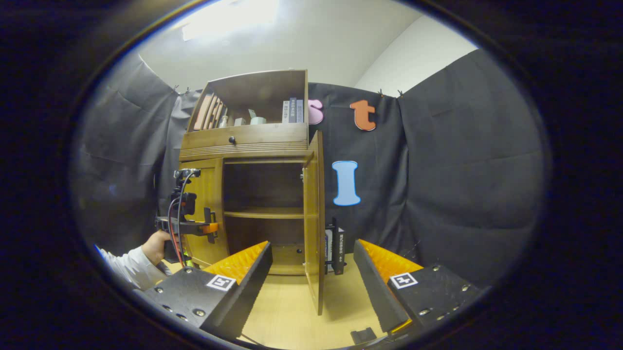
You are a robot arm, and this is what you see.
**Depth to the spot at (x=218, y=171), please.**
Roughly 50.2 cm.

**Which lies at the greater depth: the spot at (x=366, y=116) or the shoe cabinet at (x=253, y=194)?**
The spot at (x=366, y=116) lies farther out.

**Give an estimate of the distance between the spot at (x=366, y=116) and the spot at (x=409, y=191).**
Estimated: 74.4 cm.

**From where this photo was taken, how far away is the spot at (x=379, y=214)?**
99.5 cm.

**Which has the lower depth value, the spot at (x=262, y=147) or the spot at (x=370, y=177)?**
That's the spot at (x=262, y=147).

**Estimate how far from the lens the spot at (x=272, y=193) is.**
That's 88.6 cm.

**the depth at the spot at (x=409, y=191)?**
It's about 101.2 cm away.

